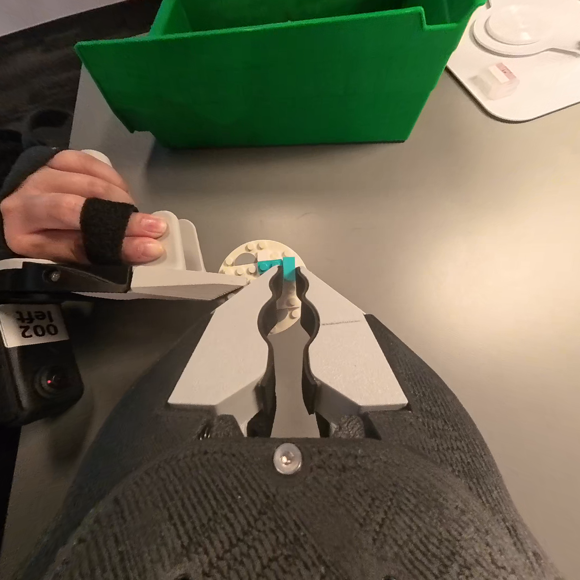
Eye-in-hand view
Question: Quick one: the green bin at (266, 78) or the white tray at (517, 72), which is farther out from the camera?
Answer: The white tray.

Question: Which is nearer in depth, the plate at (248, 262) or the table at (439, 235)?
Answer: The plate.

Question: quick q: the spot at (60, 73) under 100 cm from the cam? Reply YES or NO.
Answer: NO.

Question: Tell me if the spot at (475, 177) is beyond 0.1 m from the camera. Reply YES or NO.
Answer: YES.

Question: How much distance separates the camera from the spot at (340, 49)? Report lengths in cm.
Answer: ~16.9 cm.

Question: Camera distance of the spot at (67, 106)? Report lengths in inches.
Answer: ~60.5 in.

